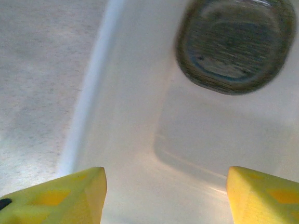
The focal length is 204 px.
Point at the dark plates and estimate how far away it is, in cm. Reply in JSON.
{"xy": [236, 37], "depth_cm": 28.6}
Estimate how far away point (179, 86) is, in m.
0.327
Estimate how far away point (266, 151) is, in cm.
28.7
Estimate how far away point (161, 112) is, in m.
0.333
